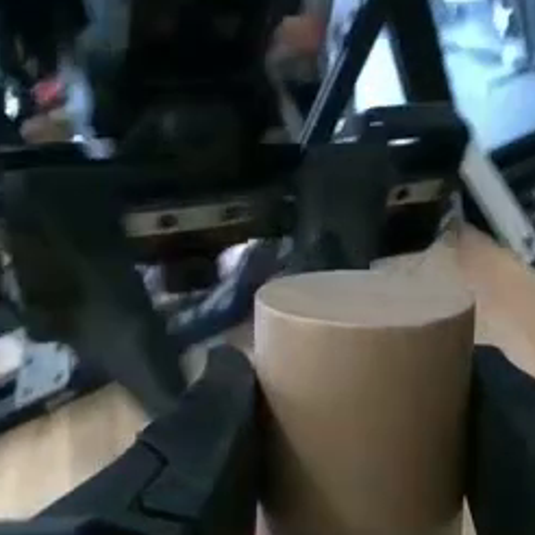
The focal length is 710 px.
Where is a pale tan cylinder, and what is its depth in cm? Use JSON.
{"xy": [362, 333], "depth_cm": 8.1}
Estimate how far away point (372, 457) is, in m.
0.085
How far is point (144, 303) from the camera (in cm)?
17.4
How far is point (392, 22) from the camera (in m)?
0.586
